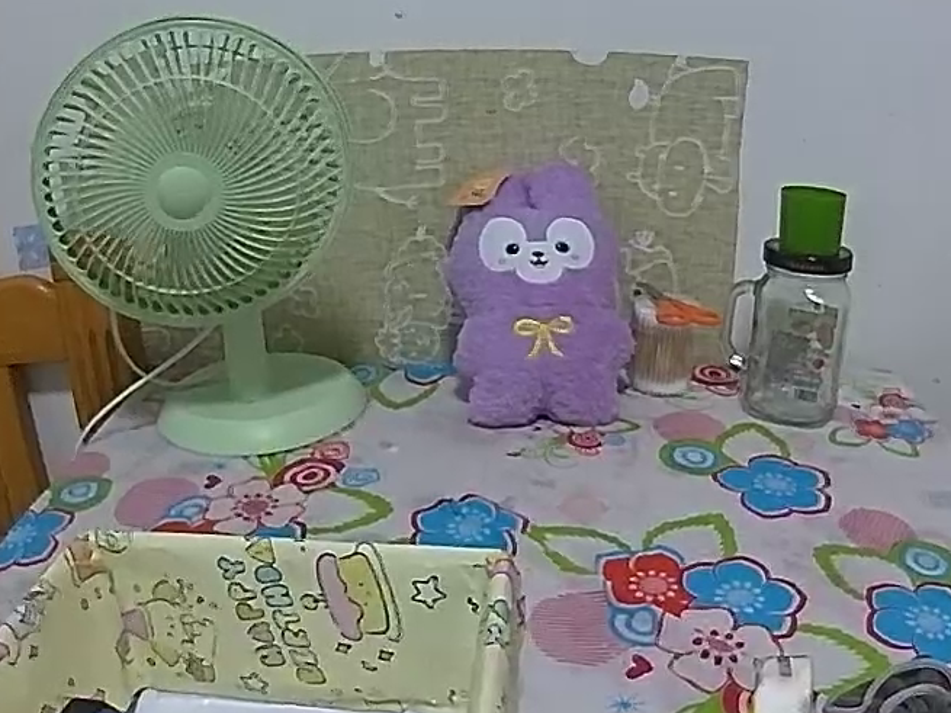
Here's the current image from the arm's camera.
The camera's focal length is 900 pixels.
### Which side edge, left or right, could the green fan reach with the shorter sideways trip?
Left

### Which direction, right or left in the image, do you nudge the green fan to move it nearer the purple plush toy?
Right

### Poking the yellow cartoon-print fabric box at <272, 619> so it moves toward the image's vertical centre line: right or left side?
Left

